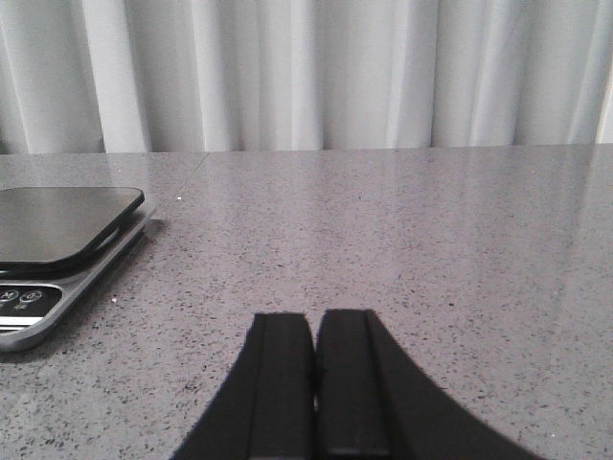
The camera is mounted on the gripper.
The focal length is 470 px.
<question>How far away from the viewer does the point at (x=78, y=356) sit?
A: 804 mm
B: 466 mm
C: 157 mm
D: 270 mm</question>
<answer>D</answer>
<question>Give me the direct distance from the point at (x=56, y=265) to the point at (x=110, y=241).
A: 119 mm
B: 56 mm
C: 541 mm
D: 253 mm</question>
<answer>B</answer>
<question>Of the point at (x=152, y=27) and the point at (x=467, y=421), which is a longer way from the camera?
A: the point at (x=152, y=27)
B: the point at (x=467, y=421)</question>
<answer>A</answer>
